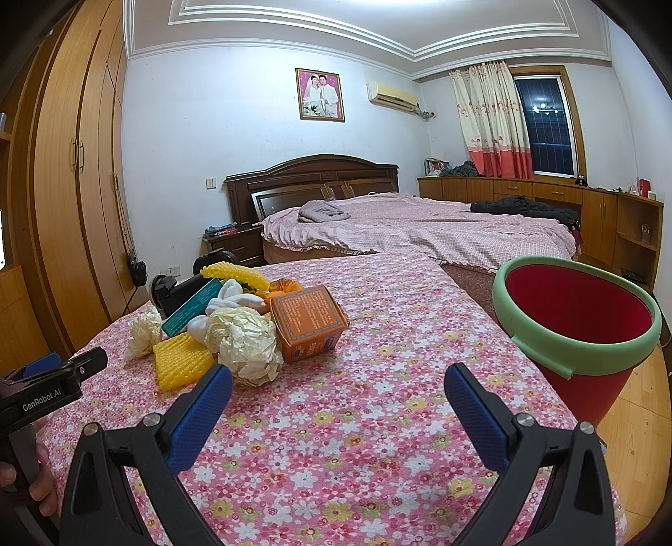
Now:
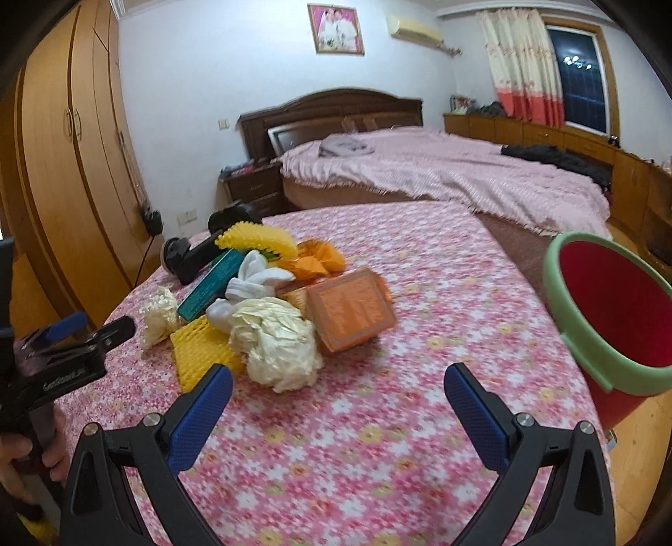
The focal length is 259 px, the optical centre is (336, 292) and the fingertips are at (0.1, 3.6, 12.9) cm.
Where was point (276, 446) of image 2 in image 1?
[237, 428]
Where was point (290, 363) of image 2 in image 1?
[254, 349]
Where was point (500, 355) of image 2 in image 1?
[445, 355]
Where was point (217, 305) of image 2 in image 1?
[197, 319]
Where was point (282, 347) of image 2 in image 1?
[248, 336]
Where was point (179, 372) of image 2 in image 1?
[158, 375]
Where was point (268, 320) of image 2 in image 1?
[238, 316]
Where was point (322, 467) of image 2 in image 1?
[277, 444]
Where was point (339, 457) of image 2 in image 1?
[294, 436]
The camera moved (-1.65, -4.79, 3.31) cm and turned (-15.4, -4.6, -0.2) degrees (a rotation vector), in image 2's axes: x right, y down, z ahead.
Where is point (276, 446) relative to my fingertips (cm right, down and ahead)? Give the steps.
Same point in image 1: (237, 428)
Lens distortion: large, but it has little effect on this depth
Without the rotation = (237, 428) rotated by (15.4, 4.6, 0.2) degrees = (268, 346)
Disparity in y = 346 - 446 = -100 px
Pixels from centre = 346 - 292 = 54 px
Depth = (focal length * move down - pixels from centre * move ahead) / disparity = (259 * (-4.79) - 54 * 3.31) / (-100) = (-1240.61 - 178.74) / (-100) = -1419.35 / (-100) = 14.2 cm
Right of the camera: about -3.9 cm
Down from the camera: about 9.9 cm
From the fingertips = (right, down, depth) - fingertips = (-3.9, 9.9, 14.2) - (0.1, 3.6, 12.9) = (-4.0, 6.3, 1.3) cm
Between the fingers? no
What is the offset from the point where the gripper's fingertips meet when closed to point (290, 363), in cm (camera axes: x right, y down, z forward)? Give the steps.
Same point in image 1: (254, 349)
Lens distortion: small
Without the rotation = (254, 349) rotated by (15.4, 4.6, 0.2) degrees = (278, 278)
Disparity in y = 278 - 363 = -85 px
Pixels from centre = 278 - 292 = -14 px
Depth = (focal length * move down - pixels from centre * move ahead) / disparity = (259 * (-4.79) - (-14) * 3.31) / (-85) = (-1240.61 - (-46.34)) / (-85) = -1194.27 / (-85) = 14.1 cm
Right of the camera: about -2.6 cm
Down from the camera: about 4.0 cm
From the fingertips = (right, down, depth) - fingertips = (-2.6, 4.0, 14.1) - (0.1, 3.6, 12.9) = (-2.7, 0.4, 1.2) cm
Between the fingers? maybe
